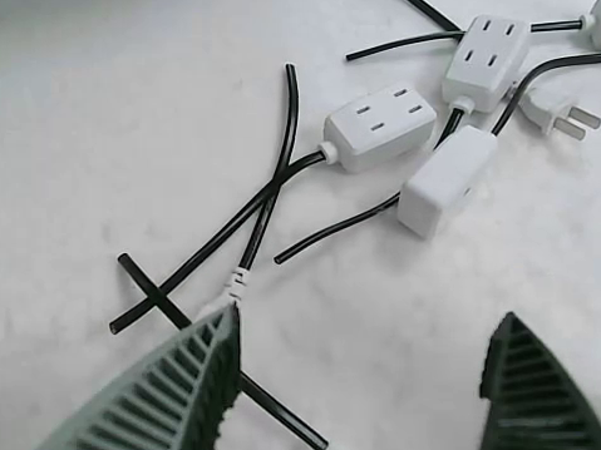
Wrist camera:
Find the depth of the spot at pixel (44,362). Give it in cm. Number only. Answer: 20.7
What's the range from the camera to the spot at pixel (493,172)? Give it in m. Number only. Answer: 0.245
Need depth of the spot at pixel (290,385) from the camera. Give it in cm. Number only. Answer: 20.7
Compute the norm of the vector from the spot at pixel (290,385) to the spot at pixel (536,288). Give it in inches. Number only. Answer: 4.0
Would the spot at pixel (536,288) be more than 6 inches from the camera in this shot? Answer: yes
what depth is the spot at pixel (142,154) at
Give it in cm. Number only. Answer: 25.6
